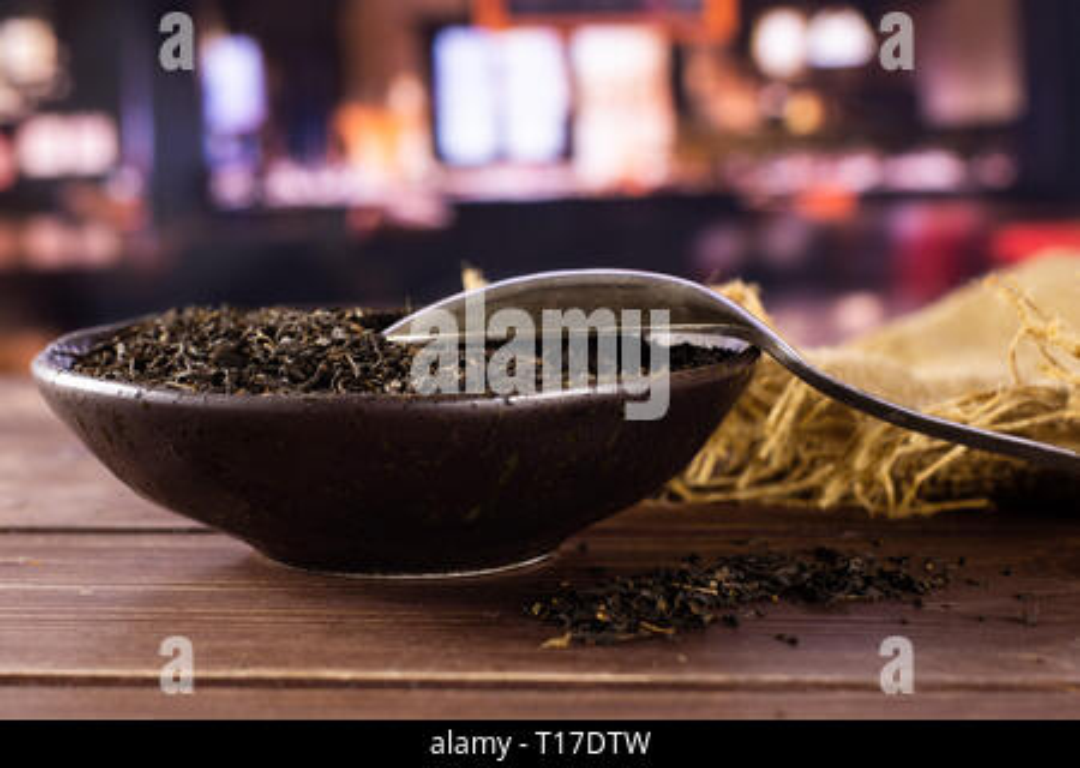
> longest dimension the pile of tea leaves at pixel (279,351)
Answer in centimetres. Roughly is fine.
11 centimetres
> Give me the range from the camera to the dark gray bowl at pixel (387,462). Answer in centimetres. Roughly is fine.
28 centimetres
> What's the depth of the pile of tea leaves at pixel (279,351) in this frame? Answer in centimetres. Roughly is fine.
31 centimetres
